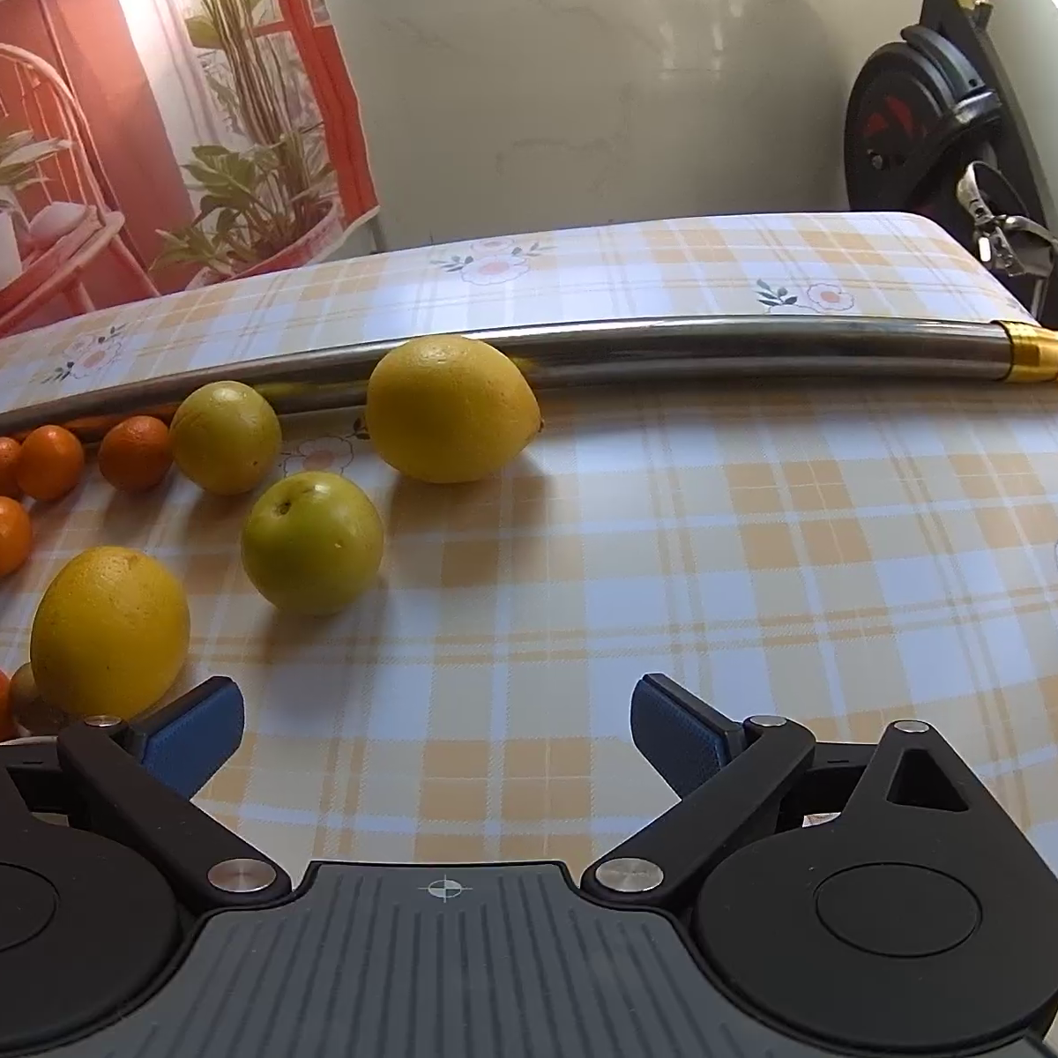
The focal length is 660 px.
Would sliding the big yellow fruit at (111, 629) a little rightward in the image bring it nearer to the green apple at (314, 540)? yes
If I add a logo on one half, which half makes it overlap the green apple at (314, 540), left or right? left
